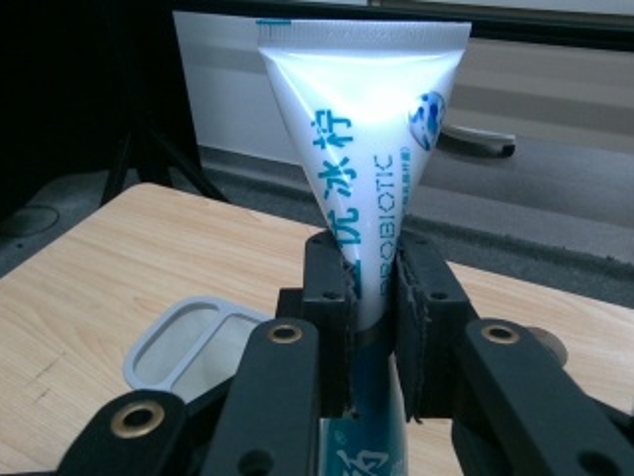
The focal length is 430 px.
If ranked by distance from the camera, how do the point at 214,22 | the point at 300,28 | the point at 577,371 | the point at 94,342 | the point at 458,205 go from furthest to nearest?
the point at 458,205, the point at 214,22, the point at 94,342, the point at 577,371, the point at 300,28

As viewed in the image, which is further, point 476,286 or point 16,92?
point 16,92

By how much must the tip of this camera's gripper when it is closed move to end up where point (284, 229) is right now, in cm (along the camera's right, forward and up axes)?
(-5.2, 42.3, 1.7)

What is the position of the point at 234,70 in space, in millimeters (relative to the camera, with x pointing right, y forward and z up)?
(-289, 1524, 591)

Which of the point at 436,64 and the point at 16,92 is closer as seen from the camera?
the point at 436,64

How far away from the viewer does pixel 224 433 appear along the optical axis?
0.166 feet

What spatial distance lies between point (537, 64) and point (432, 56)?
130.2 cm

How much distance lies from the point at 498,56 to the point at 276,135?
80.1 cm

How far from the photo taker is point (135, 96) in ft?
4.419

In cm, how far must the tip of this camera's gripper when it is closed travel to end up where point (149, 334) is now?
21.0

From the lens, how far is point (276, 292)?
453mm

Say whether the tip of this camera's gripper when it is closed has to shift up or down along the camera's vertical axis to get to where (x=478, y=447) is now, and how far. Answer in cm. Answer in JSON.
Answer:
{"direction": "down", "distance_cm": 2.6}

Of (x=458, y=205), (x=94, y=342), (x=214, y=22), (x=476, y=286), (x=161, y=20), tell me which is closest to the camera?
(x=94, y=342)

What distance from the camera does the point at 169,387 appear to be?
0.807ft

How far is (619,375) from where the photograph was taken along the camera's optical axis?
1.190 ft

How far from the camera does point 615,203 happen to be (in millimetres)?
1542

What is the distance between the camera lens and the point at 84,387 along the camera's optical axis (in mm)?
374

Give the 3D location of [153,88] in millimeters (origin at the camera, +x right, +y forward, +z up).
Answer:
(-519, 1378, 476)

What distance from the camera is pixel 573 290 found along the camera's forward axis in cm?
123.2

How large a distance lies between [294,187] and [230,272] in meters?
1.246

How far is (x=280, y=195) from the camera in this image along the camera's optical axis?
1.658 meters

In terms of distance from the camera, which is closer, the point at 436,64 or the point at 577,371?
the point at 436,64

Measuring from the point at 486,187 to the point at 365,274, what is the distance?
1.702 meters

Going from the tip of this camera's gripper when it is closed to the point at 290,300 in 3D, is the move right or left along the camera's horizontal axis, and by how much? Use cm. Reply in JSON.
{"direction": "left", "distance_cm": 1.7}

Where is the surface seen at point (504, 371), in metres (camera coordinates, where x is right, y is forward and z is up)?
(0.026, 0.059, -0.019)

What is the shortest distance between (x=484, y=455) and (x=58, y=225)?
1.786 meters

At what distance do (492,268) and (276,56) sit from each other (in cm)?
135.4
